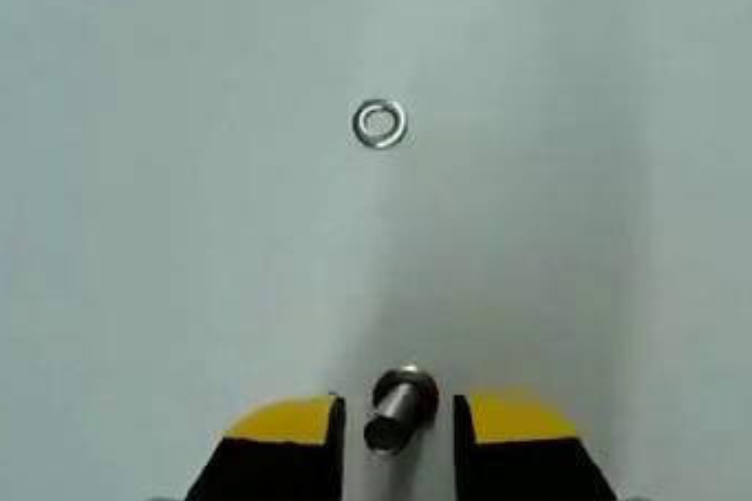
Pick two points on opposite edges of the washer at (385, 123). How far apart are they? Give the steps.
Real span ≈ 2.1 cm
Edges: (351, 123), (406, 123)
Span in pixels = 406 - 351 = 55 px
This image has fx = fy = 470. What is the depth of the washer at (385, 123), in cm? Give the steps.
Distance from the camera = focal length · real span / span in pixels = 470 · 2.1 / 55 = 17.9 cm
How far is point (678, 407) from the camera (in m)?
0.130
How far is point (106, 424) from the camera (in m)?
0.150
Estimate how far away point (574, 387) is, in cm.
13.8
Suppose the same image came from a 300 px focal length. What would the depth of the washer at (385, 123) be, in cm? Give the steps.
Distance from the camera = focal length · real span / span in pixels = 300 · 2.1 / 55 = 11.5 cm
